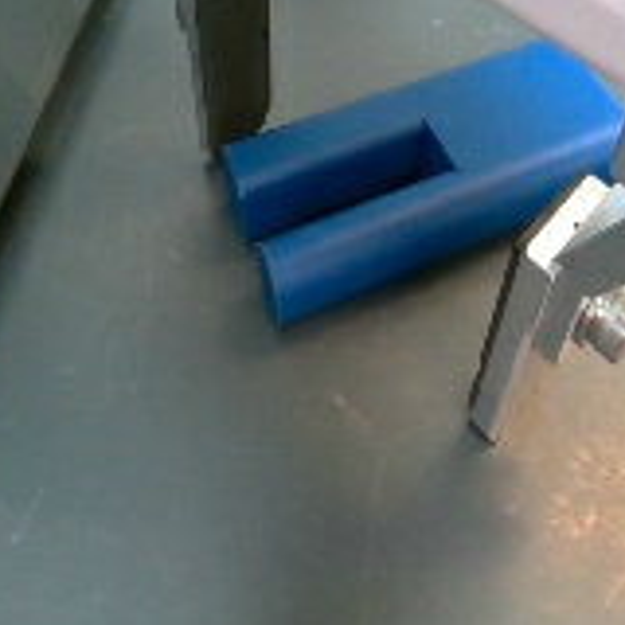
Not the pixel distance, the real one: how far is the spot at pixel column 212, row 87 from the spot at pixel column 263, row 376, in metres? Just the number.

0.065

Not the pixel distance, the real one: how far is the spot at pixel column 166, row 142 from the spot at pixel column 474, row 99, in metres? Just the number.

0.085

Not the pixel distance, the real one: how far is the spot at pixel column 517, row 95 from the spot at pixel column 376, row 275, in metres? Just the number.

0.058

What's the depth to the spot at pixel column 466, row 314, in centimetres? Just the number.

14.5

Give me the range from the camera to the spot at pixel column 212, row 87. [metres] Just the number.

0.166

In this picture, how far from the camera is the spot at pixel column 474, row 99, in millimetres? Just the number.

162

